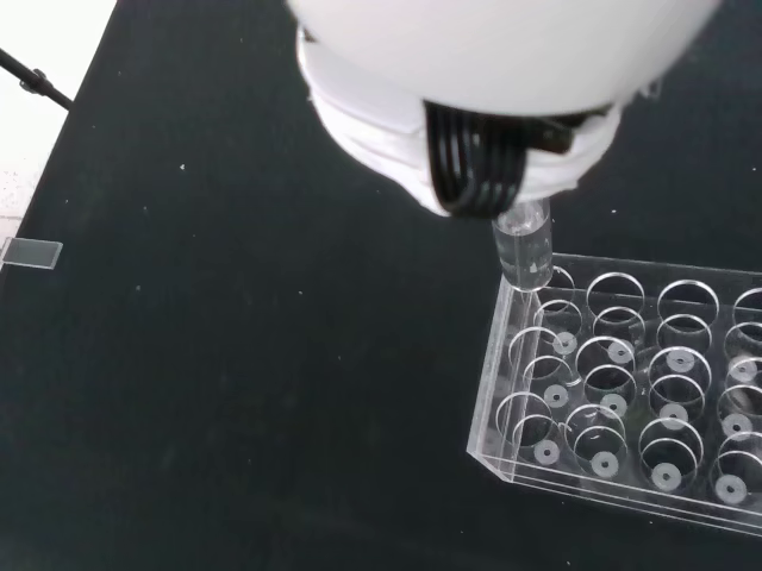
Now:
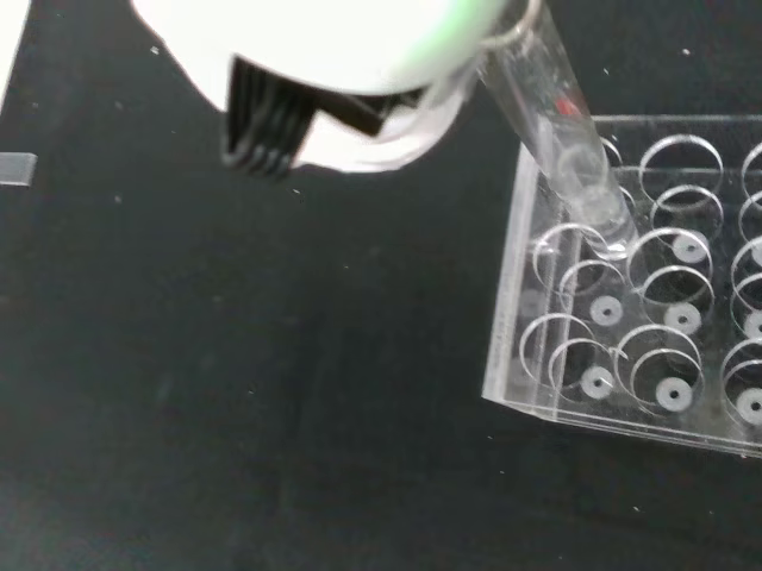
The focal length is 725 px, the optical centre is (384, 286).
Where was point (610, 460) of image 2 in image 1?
[556, 519]
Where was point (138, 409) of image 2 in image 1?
[147, 471]
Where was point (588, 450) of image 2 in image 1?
[539, 510]
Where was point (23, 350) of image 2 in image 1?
[37, 416]
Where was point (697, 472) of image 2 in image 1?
[623, 529]
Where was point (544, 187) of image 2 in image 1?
[517, 299]
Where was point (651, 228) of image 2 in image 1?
[593, 335]
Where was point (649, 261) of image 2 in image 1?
[591, 359]
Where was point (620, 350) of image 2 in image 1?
[567, 424]
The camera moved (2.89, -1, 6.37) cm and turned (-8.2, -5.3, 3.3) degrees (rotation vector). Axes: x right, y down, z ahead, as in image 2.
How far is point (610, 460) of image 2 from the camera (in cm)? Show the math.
In image 1: (556, 519)
Lens distortion: small
Without the rotation = (556, 519) rotated by (8.2, 5.3, -3.3) degrees = (632, 402)
Parallax in y = 402 - 460 = -58 px
Pixels from centre = 402 - 286 = 116 px
Depth = (focal length × move down - pixels from centre × move ahead) / parallax = (725 × (-1) - 116 × 6.37) / (-58) = (-725 - 738.92) / (-58) = -1463.92 / (-58) = 25.2 cm
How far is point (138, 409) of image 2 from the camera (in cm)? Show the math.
In image 1: (147, 471)
Lens distortion: small
Without the rotation = (147, 471) rotated by (8.2, 5.3, -3.3) degrees = (232, 371)
Parallax in x = 232 - 138 = 94 px
Pixels from centre = 232 - 384 = -152 px
Depth = (focal length × move right - pixels from centre × move ahead) / parallax = (725 × 2.89 - (-152) × 6.37) / 94 = (2095.25 - (-968.24)) / 94 = 3063.49 / 94 = 32.6 cm
